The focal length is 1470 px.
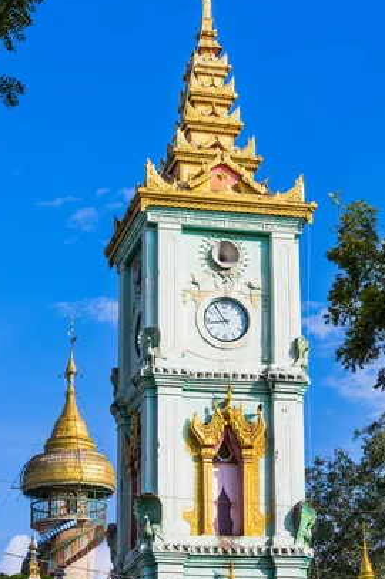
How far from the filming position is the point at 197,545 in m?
27.2

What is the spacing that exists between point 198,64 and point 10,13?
1953cm

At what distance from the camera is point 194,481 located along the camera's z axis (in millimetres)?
27813

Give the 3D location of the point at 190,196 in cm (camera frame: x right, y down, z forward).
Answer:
(-4, -183, 2897)

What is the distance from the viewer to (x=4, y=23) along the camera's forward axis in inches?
509

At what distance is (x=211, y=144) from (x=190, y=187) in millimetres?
1706

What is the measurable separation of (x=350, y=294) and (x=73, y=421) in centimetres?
4418

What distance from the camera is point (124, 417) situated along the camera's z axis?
29936mm

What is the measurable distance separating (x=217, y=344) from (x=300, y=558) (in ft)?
14.5

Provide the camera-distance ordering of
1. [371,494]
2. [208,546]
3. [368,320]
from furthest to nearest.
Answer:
[371,494] → [208,546] → [368,320]

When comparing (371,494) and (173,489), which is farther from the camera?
(371,494)

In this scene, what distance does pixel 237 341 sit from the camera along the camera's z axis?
28.8m

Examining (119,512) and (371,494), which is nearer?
(119,512)

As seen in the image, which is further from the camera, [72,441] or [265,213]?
[72,441]

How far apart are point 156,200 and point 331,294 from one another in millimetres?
10917

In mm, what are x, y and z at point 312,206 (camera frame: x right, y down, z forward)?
(2415, -1670, 29609)

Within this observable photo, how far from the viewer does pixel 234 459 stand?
92.7ft

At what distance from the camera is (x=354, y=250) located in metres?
17.9

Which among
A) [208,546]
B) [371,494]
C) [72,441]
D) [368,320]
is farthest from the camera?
[72,441]

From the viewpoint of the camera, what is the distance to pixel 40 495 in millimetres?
60622

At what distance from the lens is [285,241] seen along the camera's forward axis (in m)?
29.6

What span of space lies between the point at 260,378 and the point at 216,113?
6312 millimetres

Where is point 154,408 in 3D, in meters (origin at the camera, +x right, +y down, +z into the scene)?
(-0.72, 2.26, 27.90)
